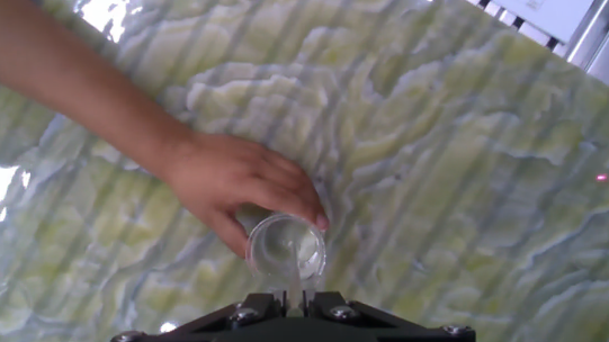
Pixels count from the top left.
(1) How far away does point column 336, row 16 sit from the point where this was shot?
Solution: 0.516 m
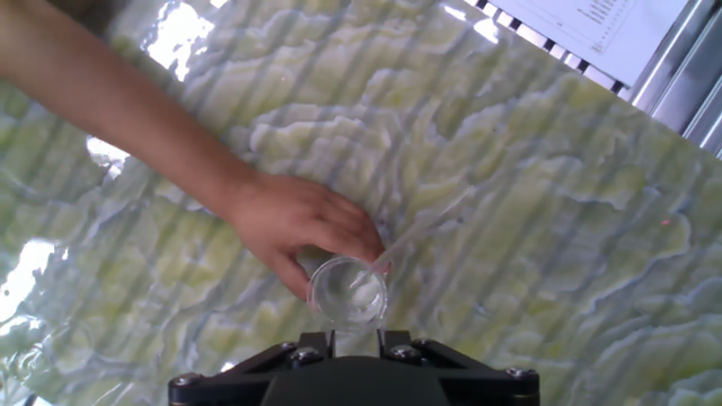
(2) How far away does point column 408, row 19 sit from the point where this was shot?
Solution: 0.517 m
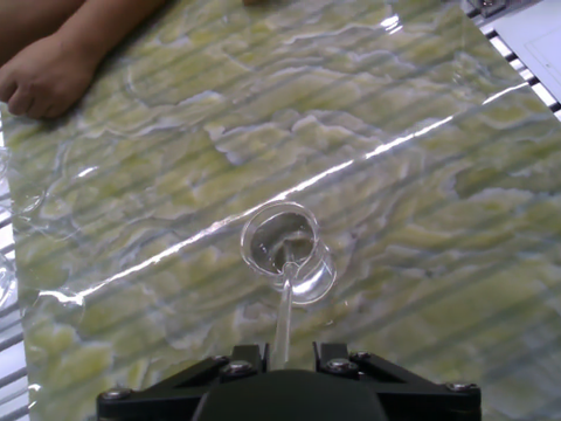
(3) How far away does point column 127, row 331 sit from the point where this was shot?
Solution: 0.550 m
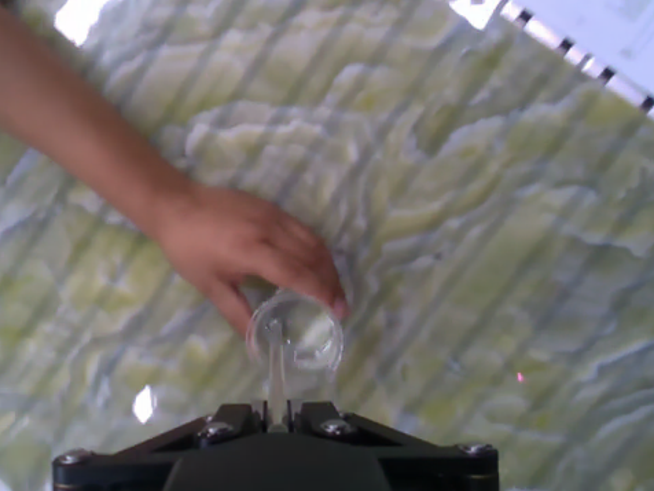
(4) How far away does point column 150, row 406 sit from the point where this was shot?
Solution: 0.549 m
